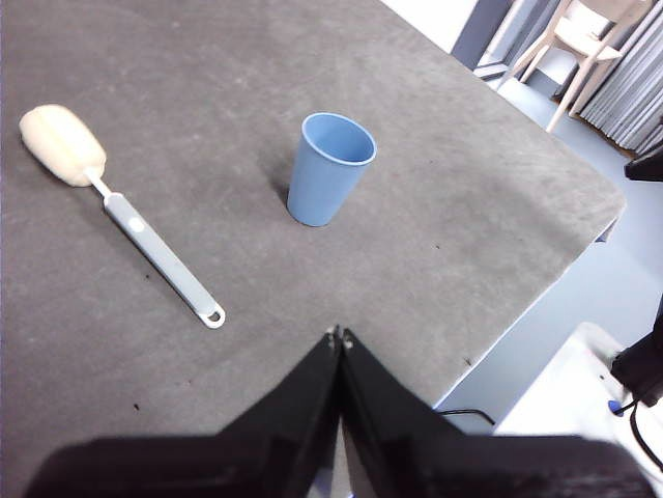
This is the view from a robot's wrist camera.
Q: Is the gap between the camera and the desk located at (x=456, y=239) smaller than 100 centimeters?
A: Yes
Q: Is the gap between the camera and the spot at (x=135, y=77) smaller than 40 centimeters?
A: No
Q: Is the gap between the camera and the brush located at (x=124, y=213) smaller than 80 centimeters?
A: Yes
